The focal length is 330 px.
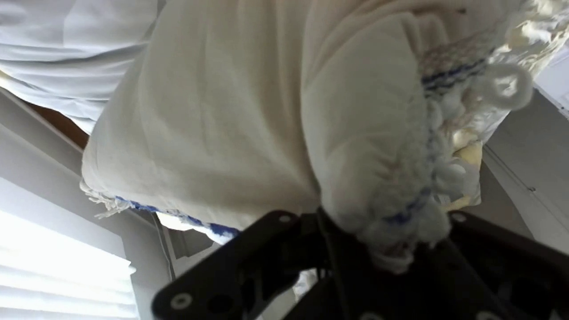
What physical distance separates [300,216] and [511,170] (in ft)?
7.853

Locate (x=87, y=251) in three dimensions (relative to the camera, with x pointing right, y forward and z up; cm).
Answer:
(-57.4, 94.0, -26.2)

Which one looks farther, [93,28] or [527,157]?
[527,157]

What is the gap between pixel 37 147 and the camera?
3.771 feet

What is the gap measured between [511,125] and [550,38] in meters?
1.071

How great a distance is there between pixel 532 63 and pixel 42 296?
162.9 cm

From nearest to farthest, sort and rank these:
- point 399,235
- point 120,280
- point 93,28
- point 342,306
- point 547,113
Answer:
point 342,306
point 399,235
point 93,28
point 120,280
point 547,113

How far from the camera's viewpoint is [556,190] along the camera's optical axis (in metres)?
1.871

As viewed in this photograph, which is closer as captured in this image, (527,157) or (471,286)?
(471,286)

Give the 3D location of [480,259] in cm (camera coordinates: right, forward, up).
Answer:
(6.4, 10.7, -3.2)

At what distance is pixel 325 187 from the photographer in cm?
10.8

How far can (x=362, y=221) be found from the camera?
9.7 cm

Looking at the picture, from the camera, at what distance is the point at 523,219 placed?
1.980 m

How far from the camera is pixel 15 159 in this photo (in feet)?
3.305

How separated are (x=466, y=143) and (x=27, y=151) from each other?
1838 mm

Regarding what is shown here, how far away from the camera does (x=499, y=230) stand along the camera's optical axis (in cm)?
11.1

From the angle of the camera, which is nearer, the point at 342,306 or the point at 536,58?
the point at 342,306

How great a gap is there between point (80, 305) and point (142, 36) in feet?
2.374

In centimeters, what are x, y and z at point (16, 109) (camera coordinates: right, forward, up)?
(-95.3, 114.8, 18.1)

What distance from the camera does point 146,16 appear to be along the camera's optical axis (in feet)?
1.429

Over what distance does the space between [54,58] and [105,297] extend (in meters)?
0.742

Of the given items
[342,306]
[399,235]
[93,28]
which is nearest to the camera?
[342,306]

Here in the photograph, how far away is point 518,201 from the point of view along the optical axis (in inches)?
79.80
